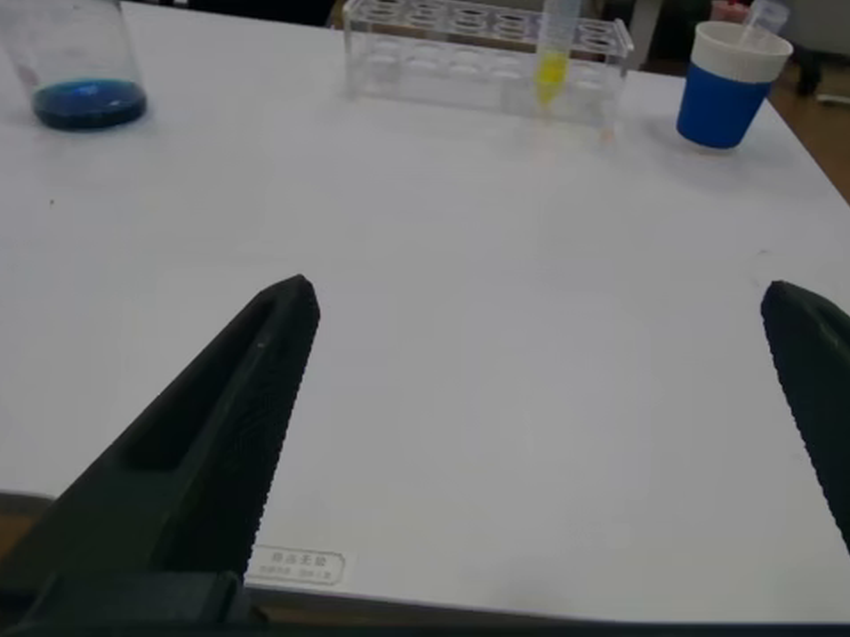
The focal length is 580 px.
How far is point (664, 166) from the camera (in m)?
0.483
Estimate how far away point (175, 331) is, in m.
0.293
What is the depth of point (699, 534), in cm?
24.7
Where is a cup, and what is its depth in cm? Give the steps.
Location: (737, 68)
Endpoints: (687, 78), (766, 94)
Apparent size = √((766 − 687)² + (94 − 78)²) = 81 px
Physical size ≈ 6.4 cm
Depth = focal length × physical size ÷ apparent size = 580 × 6.4 ÷ 81 = 45.8 cm
